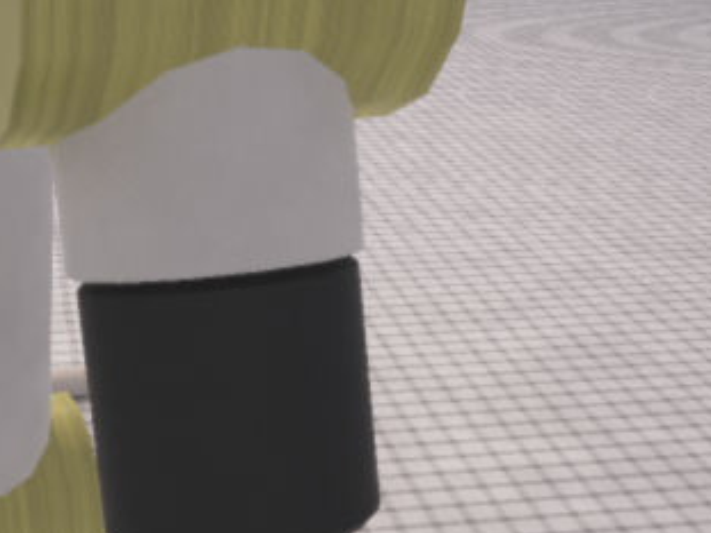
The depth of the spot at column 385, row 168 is 1953 millimeters.
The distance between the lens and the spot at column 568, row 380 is 1281 millimeters.
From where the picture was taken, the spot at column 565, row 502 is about 1064 millimeters away.
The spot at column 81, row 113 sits 277 millimeters from the camera.
